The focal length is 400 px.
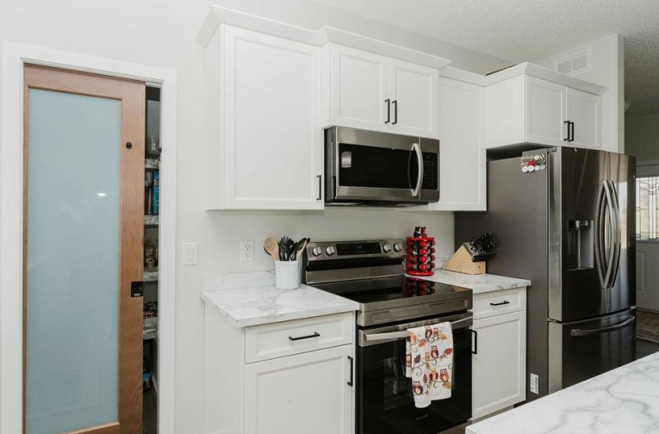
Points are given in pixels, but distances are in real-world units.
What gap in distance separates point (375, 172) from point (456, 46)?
5.43ft

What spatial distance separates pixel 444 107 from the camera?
271 centimetres

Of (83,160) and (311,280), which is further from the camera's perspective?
(311,280)

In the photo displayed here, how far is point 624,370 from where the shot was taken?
1069 millimetres

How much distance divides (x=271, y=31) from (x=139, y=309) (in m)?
1.60

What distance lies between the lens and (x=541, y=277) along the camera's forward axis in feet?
8.33

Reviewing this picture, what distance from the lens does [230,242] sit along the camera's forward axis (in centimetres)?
231

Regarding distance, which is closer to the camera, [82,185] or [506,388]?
[82,185]

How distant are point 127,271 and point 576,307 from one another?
103 inches

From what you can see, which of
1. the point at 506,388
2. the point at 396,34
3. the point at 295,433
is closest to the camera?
the point at 295,433

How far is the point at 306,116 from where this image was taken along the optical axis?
215 centimetres

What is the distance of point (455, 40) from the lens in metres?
3.17

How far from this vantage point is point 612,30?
3028mm

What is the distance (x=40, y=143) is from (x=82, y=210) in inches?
14.1

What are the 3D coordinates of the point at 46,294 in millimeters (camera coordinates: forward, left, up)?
(1919, 1368, -376)

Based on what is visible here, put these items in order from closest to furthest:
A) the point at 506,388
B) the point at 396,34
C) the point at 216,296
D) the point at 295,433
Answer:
the point at 295,433, the point at 216,296, the point at 506,388, the point at 396,34

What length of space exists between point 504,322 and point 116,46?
8.74 feet

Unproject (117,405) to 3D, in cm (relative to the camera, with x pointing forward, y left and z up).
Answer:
(208, 111, -99)

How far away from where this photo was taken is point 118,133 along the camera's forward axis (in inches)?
81.5

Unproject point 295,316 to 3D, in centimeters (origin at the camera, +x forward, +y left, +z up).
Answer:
(176, 15, -44)

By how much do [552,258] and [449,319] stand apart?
2.73ft

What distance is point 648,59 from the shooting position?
3.67m

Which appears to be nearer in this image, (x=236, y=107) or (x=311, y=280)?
(x=236, y=107)
